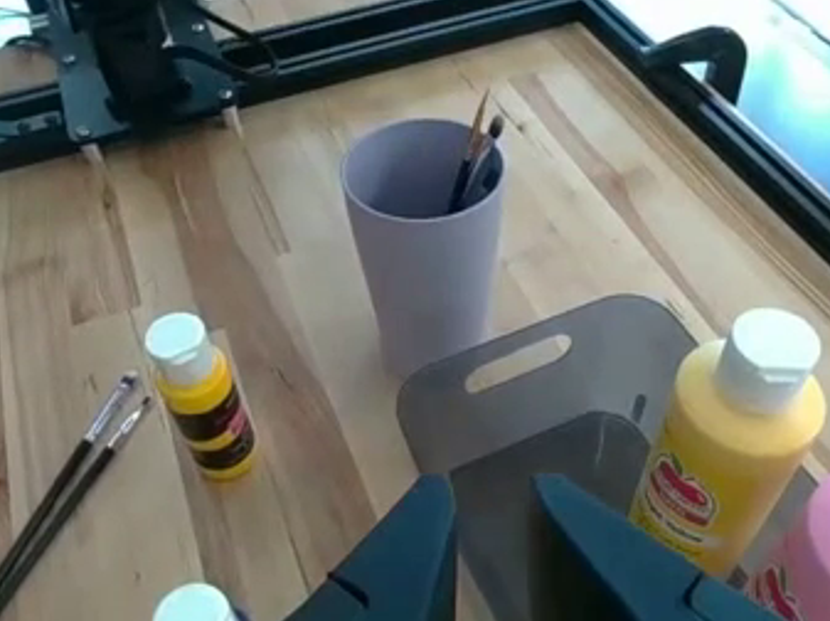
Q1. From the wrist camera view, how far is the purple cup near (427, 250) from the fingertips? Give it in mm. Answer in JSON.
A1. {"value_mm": 253}

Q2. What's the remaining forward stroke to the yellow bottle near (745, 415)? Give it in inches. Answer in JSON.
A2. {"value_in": 5.4}

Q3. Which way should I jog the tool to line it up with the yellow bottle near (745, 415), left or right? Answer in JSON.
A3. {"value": "right"}

